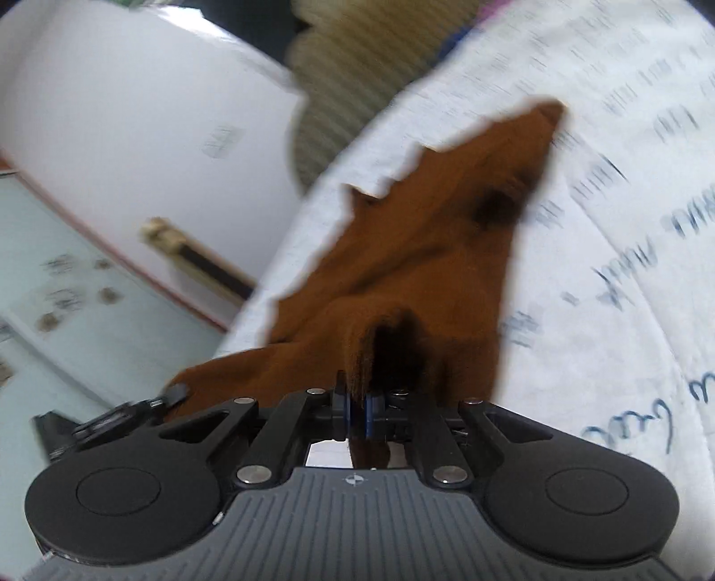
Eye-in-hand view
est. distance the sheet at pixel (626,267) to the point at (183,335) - 1.55 metres.
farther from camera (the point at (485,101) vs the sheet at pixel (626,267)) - The point at (485,101).
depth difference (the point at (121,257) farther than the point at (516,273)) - 1.19 metres.
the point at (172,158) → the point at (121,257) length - 0.56 metres.
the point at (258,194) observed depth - 1.44 metres.
